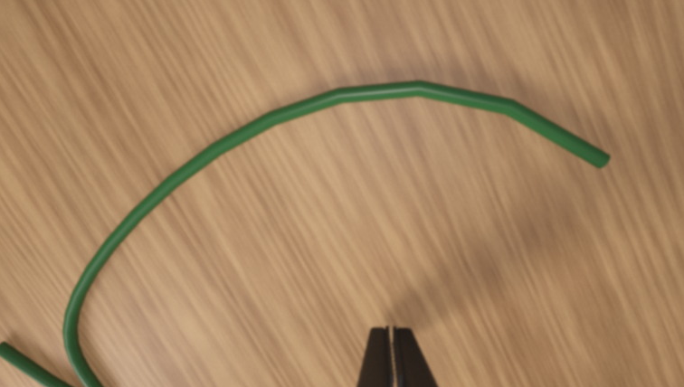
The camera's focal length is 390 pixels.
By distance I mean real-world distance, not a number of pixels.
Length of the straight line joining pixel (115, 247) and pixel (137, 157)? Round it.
Roughly 0.03 meters
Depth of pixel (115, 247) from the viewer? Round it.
Roughly 0.14 meters
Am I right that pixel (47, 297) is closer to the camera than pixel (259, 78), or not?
No
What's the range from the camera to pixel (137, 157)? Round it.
Roughly 0.13 meters
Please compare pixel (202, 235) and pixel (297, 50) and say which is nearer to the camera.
Pixel (297, 50)
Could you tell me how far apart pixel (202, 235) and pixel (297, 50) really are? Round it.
Roughly 0.07 meters
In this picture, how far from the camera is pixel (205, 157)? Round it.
Roughly 0.12 meters
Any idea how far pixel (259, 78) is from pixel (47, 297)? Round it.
Roughly 0.12 meters
